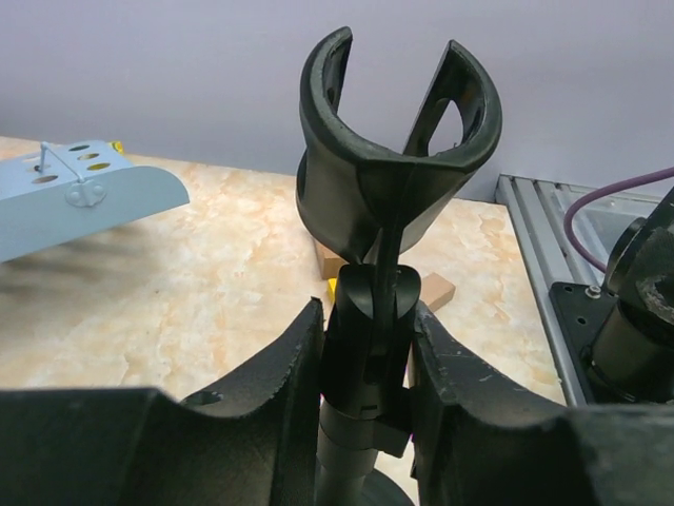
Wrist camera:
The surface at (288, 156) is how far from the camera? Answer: Approximately 59.2 centimetres
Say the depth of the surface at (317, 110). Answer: Approximately 8.4 centimetres
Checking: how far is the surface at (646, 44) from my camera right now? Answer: Approximately 46.3 centimetres
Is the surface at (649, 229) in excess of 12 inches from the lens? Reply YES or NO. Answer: NO
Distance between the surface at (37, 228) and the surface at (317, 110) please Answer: Approximately 27.2 centimetres
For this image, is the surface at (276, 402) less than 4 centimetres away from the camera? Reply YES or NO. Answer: NO
